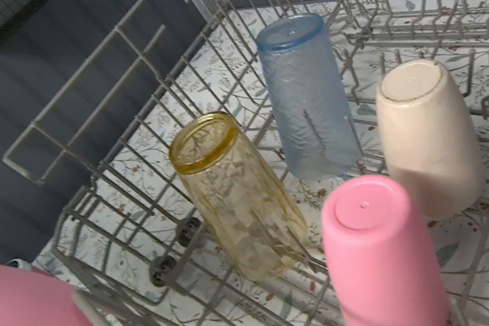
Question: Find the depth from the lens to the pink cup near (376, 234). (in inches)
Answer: 9.3 in

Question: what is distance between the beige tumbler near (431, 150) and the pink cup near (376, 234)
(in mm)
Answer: 90 mm

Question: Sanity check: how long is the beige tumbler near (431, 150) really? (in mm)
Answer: 121 mm

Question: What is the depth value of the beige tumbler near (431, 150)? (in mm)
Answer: 293 mm

